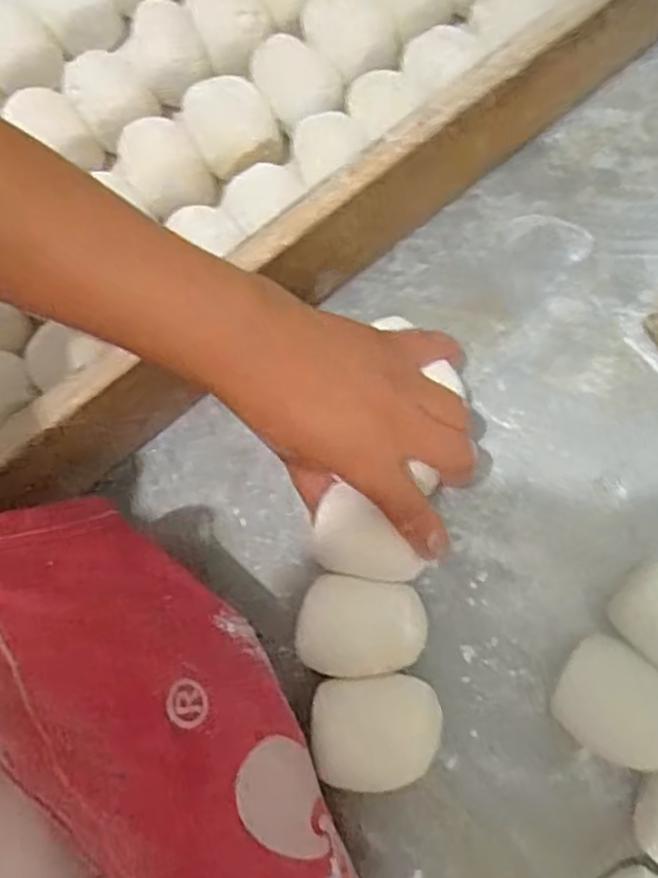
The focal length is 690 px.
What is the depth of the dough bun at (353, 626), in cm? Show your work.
Opposite edges: (294, 628), (428, 628)
Real span ≈ 7.0 cm
Apparent span = 428 - 294 = 134 px
Distance from the camera = focal length × real span / apparent span = 690 × 7.0 / 134 = 36.0 cm
